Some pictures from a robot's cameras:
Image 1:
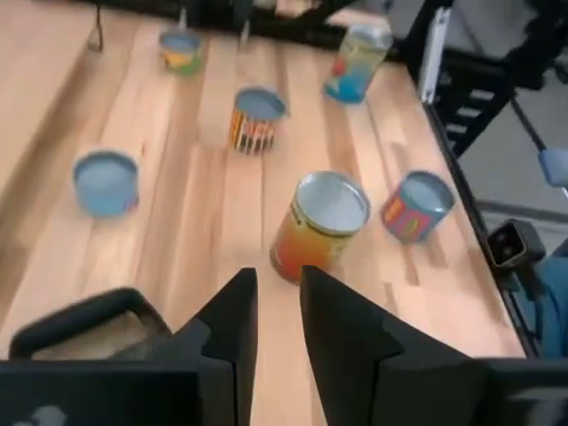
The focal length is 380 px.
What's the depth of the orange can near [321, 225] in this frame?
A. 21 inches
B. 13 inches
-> B.
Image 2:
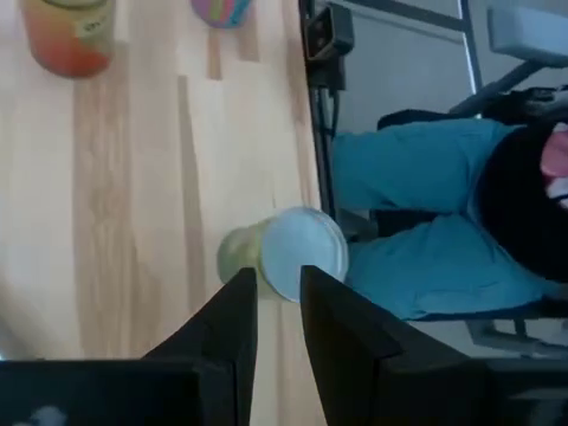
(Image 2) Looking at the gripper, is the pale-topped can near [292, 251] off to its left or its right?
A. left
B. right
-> B.
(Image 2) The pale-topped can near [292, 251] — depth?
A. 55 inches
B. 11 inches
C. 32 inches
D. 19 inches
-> B.
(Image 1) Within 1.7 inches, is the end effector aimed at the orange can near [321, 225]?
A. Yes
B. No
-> B.
